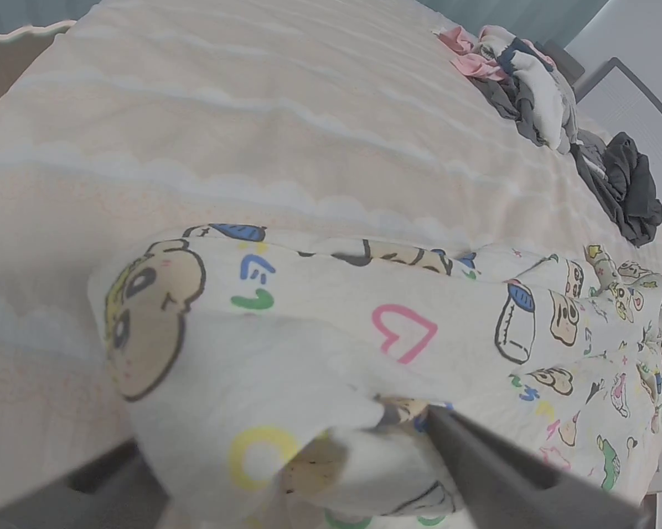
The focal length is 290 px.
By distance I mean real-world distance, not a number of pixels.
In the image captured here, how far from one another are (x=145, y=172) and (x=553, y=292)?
21.6 cm

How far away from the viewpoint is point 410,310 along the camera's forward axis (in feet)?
0.311

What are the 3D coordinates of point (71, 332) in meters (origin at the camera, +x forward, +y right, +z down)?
(0.076, -0.089, 0.024)

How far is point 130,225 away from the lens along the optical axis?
0.336 ft

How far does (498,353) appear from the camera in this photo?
0.100 metres

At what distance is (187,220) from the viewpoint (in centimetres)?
11.4

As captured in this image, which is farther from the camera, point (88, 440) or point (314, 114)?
point (314, 114)

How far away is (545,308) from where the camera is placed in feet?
0.404

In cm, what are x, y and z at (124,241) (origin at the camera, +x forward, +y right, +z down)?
(9.8, -8.2, -0.9)

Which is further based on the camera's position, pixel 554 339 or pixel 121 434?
pixel 554 339

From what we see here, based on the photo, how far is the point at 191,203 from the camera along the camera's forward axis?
11.9 cm

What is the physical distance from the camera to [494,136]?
1.033ft

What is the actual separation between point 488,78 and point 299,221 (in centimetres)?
50.0

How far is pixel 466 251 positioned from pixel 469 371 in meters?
0.102

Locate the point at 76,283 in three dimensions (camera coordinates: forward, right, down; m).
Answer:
(0.083, -0.094, 0.007)

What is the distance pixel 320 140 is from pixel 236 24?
180mm

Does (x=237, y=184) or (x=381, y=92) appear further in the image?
(x=381, y=92)

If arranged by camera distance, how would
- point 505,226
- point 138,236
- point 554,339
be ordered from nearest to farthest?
point 138,236 → point 554,339 → point 505,226

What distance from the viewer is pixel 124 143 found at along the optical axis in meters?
0.118

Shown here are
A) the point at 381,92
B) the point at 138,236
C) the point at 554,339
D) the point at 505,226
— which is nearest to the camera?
the point at 138,236

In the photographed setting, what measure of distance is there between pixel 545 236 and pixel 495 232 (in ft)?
0.293

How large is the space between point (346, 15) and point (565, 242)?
0.428m

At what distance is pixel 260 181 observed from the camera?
0.139m
